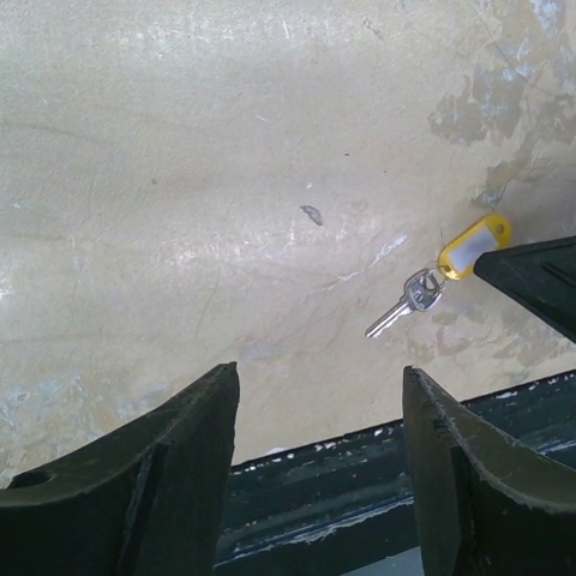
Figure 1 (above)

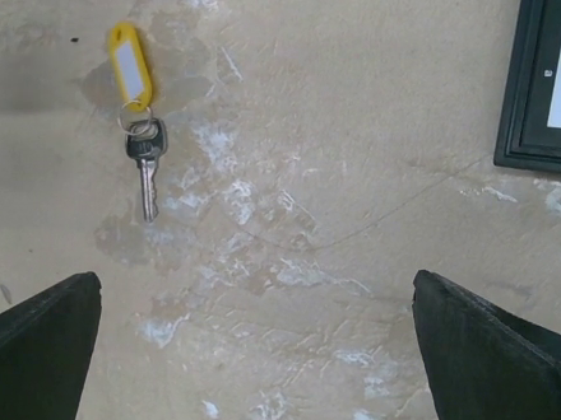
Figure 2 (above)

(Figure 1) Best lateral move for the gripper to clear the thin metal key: left.
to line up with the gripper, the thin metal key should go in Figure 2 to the right.
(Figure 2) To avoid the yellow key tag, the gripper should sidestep right.
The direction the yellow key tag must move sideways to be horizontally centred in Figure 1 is left.
